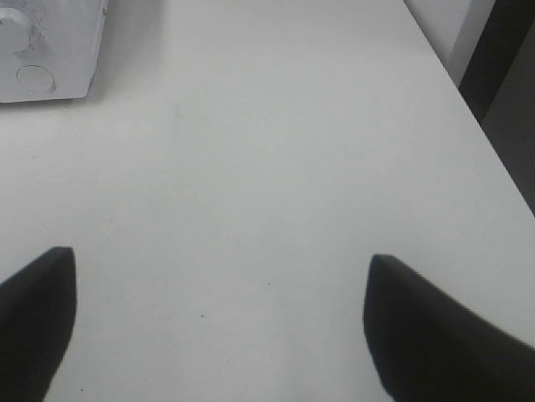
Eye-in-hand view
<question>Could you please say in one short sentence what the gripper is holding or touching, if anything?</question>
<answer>The gripper isn't holding anything.</answer>
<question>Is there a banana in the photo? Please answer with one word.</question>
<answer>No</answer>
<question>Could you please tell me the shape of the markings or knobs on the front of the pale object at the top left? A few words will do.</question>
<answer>Round, like circles</answer>
<question>How big is the sideways gap from the hand to the spot at pixel <12, 30>, and which way? Answer in centimeters.</question>
<answer>Roughly 18.4cm left for the spot at pixel <12, 30>.</answer>
